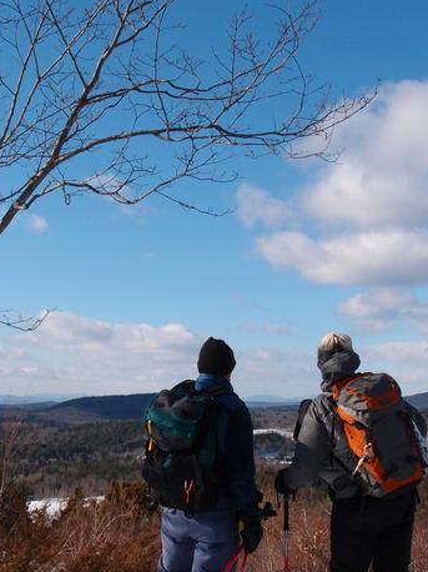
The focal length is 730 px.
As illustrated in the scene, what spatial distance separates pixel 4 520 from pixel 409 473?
364cm

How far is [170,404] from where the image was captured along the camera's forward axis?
3.99m

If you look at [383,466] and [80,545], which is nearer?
[383,466]

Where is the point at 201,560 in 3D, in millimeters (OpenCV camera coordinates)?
(-69, 1464, 3925)

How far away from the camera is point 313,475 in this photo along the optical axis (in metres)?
3.98

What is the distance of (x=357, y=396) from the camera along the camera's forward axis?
3882mm

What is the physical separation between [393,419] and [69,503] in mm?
3321

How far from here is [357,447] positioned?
389 cm

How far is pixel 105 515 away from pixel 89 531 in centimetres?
79

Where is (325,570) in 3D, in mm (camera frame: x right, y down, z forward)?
(1221, 3133, 8162)

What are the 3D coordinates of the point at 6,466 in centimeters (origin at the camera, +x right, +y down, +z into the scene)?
(-186, 162, 651)

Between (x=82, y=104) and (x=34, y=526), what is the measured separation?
144 inches

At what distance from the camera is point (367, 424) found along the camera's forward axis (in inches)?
152

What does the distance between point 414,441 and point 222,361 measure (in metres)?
1.12

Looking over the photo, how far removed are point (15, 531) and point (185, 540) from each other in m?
2.02

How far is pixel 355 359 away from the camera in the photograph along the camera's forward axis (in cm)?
409

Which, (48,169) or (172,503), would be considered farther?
(48,169)

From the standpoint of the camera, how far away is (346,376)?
4075 millimetres

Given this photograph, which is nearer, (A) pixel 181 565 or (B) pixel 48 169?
(A) pixel 181 565

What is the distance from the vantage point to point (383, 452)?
3.86 m

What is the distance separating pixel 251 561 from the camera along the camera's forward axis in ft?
31.3
